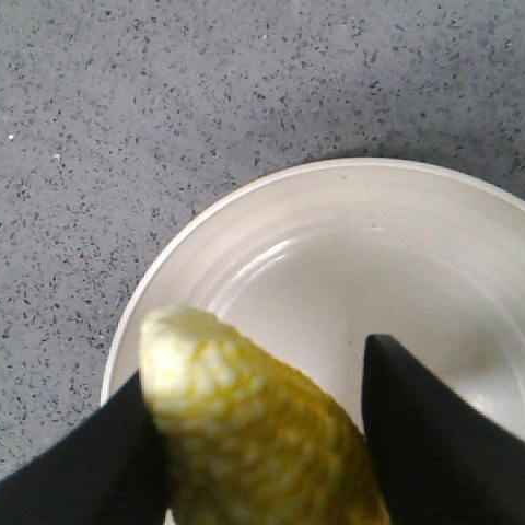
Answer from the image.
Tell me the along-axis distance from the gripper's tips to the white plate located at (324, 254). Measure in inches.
3.9 inches

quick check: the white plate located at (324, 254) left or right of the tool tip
right

